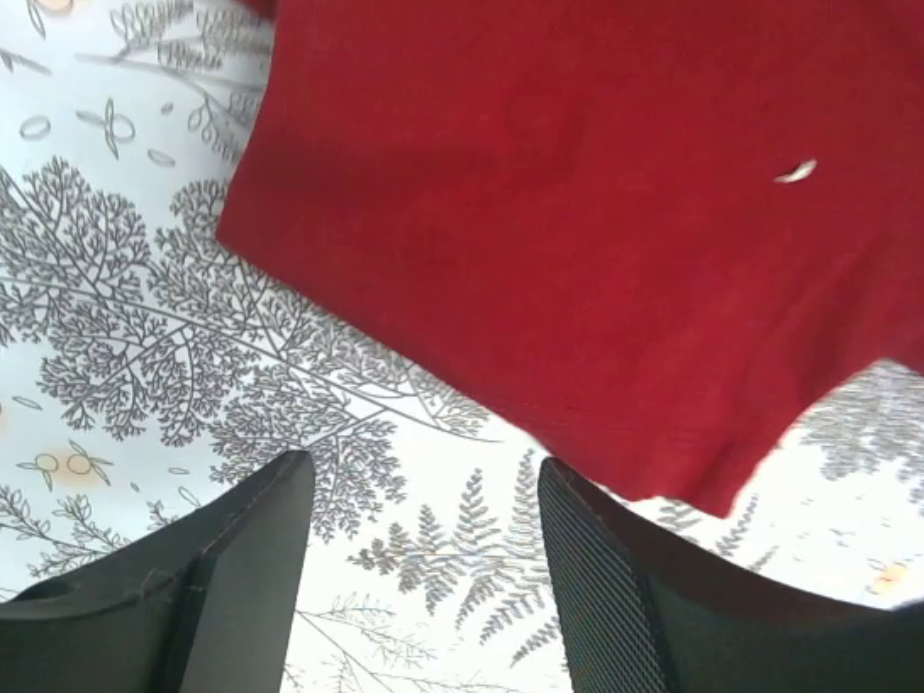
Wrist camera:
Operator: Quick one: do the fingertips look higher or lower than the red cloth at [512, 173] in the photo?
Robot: The fingertips are lower in the photo.
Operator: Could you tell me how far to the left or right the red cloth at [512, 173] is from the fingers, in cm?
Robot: The horizontal offset in the image from the tool tip to the red cloth at [512, 173] is 2.3 cm to the right.
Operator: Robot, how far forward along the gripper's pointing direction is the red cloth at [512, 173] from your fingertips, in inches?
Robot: The forward distance from the fingertips along the gripper's pointing direction to the red cloth at [512, 173] is 2.7 in.
